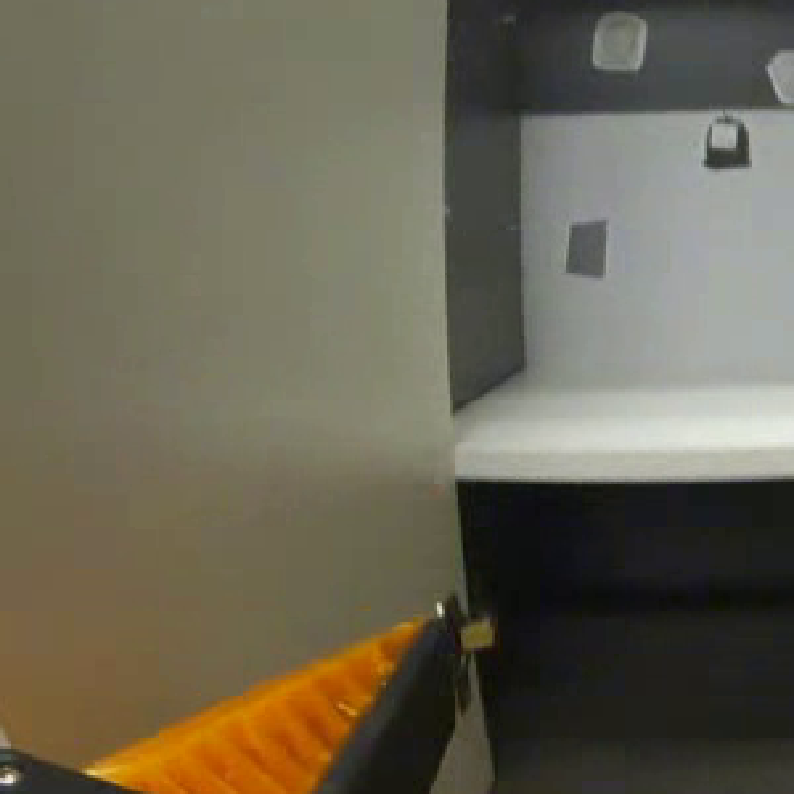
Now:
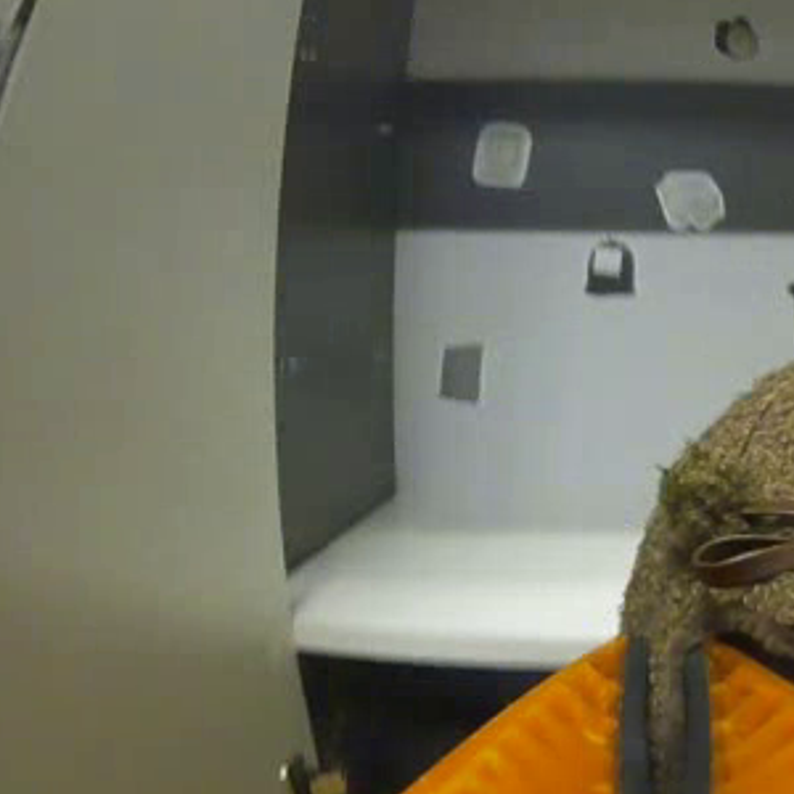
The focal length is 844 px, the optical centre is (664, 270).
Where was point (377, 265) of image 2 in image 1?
[505, 147]
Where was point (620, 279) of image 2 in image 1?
[737, 152]
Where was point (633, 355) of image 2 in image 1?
[752, 223]
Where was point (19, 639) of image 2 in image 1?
[236, 381]
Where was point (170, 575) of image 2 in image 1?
[363, 364]
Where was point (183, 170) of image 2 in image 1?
[379, 0]
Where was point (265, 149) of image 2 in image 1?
[435, 2]
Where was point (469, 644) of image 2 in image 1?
[616, 466]
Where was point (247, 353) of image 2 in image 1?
[425, 179]
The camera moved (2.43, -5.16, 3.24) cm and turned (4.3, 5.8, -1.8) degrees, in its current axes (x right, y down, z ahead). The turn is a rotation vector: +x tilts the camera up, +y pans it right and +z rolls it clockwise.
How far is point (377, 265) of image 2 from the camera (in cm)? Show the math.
Same point in image 1: (505, 147)
Lens distortion: too large to triangulate
Depth ≈ 50.9 cm
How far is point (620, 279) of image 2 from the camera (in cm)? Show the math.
Same point in image 1: (737, 152)
Lens distortion: too large to triangulate
Depth ≈ 56.7 cm
